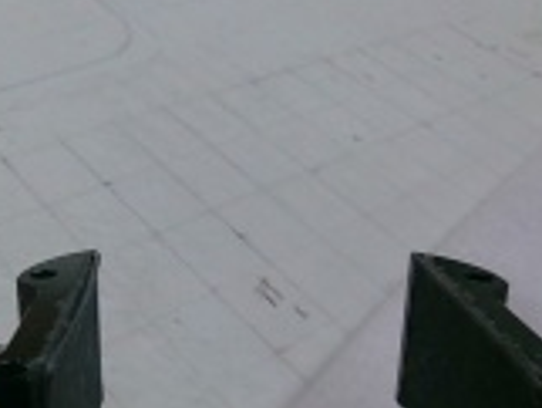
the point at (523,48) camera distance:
34.0 cm.
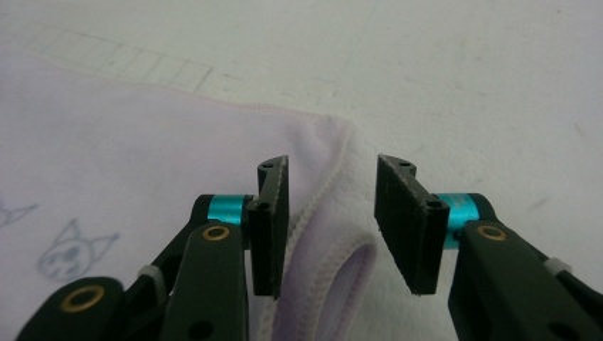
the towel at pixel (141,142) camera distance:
16.6 cm.
